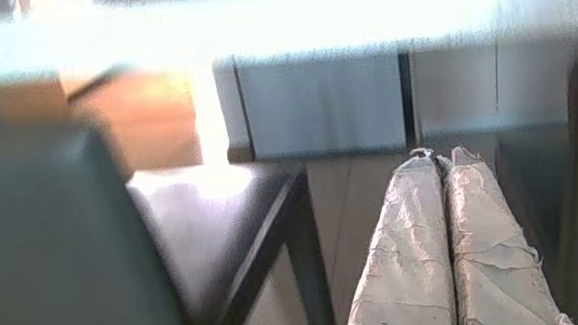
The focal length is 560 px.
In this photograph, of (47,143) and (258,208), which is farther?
(258,208)

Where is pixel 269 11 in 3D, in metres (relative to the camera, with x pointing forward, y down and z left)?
(0.361, -0.093, 0.010)

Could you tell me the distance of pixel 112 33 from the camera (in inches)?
15.16

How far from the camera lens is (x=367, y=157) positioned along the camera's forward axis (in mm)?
2128

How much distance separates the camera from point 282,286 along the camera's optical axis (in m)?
1.503

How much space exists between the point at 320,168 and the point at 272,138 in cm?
27.5

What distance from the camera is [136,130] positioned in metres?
2.834

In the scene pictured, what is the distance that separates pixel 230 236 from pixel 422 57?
167.6 centimetres

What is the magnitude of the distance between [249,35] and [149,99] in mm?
2973

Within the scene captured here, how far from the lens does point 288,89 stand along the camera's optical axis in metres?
2.186

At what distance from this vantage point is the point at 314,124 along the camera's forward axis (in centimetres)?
223.4

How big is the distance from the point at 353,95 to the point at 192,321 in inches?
70.03

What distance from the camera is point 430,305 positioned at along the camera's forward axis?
85mm

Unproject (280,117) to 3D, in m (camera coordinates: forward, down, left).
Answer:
(2.248, -0.176, 0.023)

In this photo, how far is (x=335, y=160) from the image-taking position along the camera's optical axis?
7.096 ft

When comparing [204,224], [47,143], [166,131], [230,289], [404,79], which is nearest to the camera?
[47,143]

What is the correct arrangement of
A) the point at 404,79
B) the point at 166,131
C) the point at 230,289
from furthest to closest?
the point at 166,131
the point at 404,79
the point at 230,289

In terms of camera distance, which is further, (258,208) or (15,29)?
(258,208)

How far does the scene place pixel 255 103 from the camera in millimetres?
2243

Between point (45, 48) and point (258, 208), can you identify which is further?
point (258, 208)

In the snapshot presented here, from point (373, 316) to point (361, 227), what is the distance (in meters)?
1.653

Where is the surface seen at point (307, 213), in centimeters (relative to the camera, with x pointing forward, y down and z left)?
(79.3, 7.3, -2.8)

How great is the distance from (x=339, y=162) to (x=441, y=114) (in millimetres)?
473
